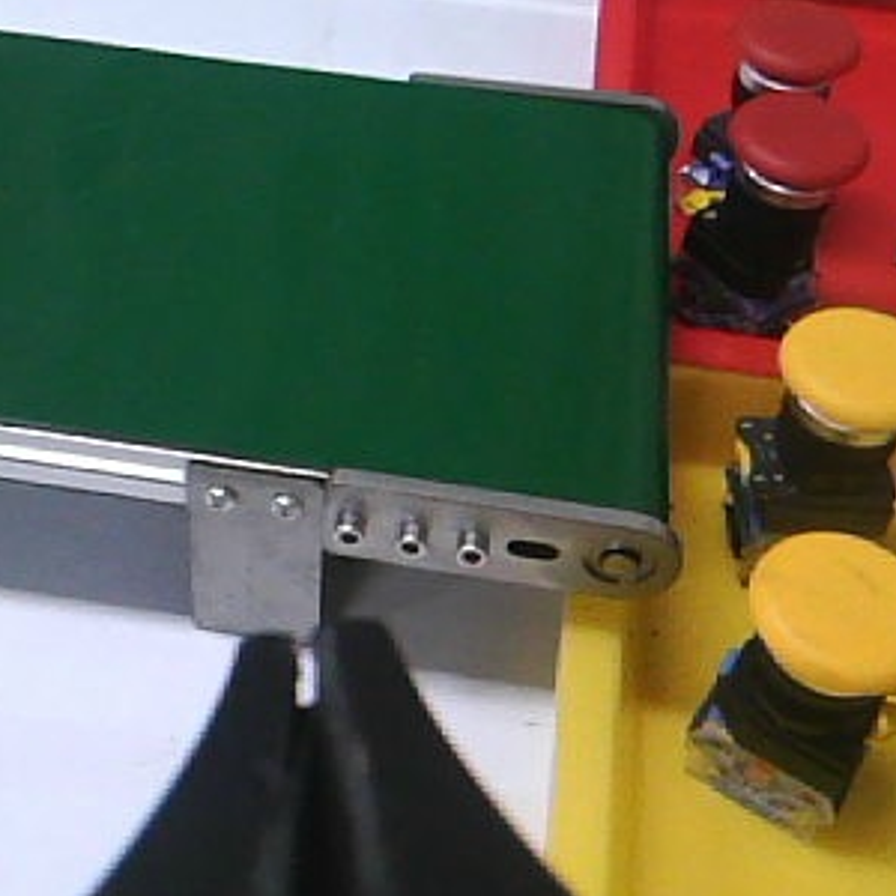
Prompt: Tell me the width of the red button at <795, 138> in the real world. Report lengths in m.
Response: 0.036 m.

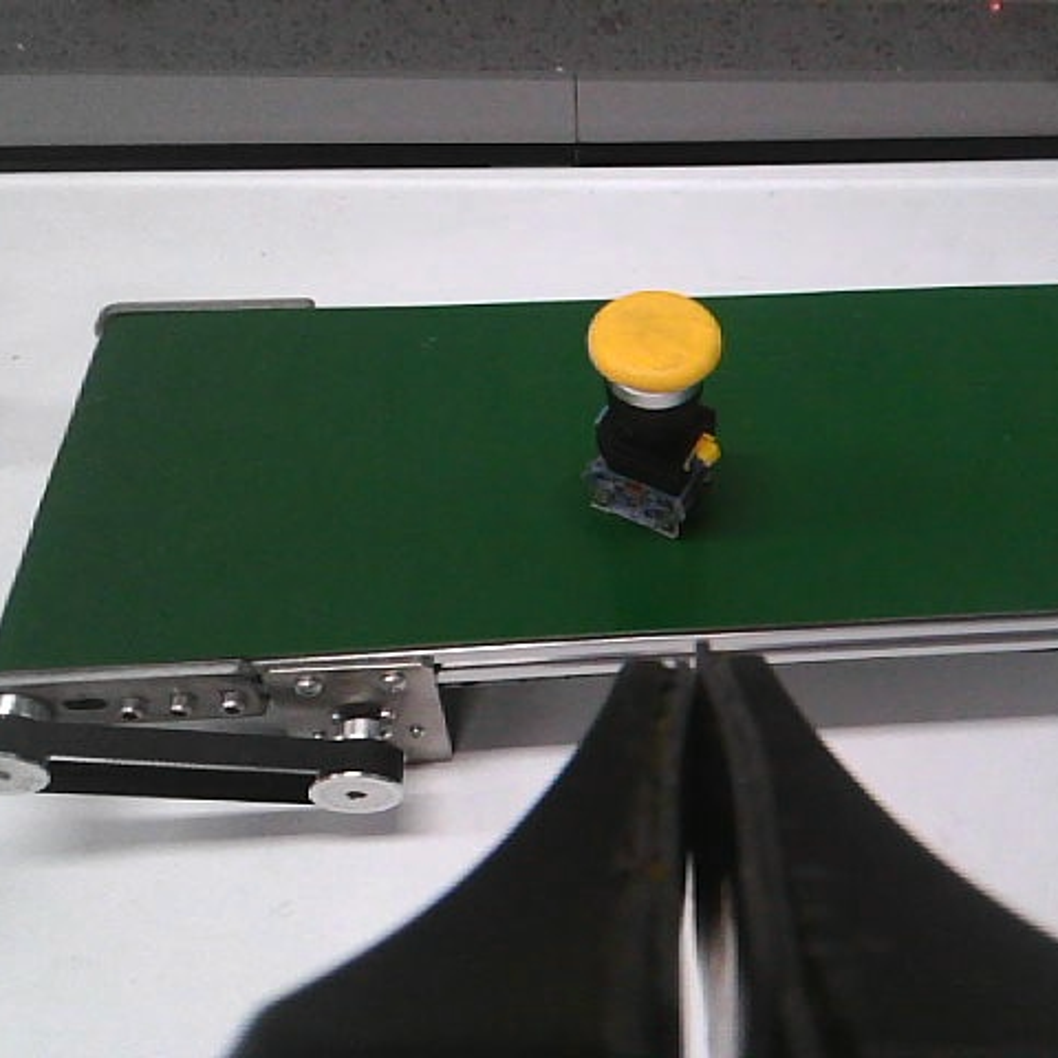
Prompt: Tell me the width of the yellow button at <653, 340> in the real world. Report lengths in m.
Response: 0.037 m.

